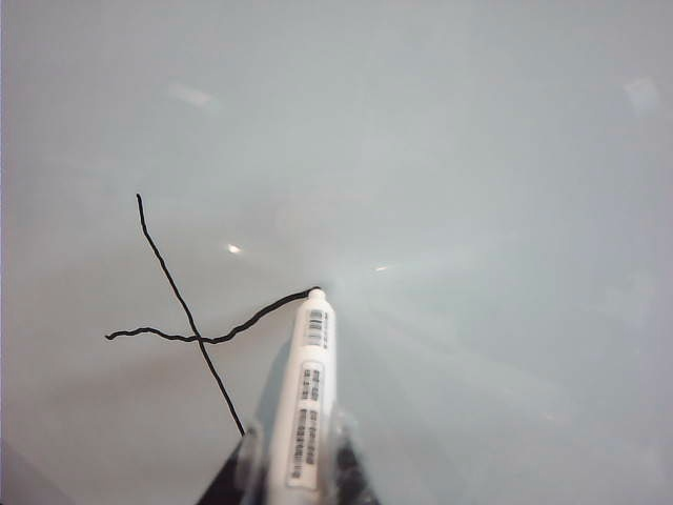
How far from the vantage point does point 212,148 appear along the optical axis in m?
0.233
